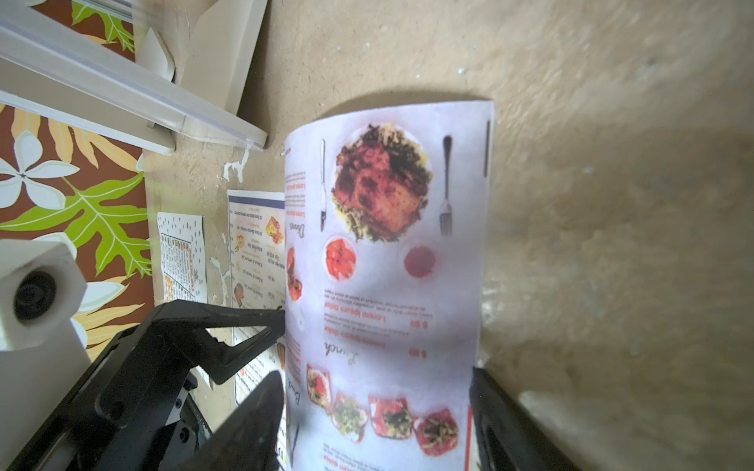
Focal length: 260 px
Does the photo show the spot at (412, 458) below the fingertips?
Yes.
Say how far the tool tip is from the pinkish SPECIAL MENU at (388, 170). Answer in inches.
Looks like 2.9 in.
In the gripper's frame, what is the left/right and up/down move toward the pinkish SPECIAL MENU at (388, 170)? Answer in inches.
The gripper should go 0.2 in to the right and 2.5 in up.
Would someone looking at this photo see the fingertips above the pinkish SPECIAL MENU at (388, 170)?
No.
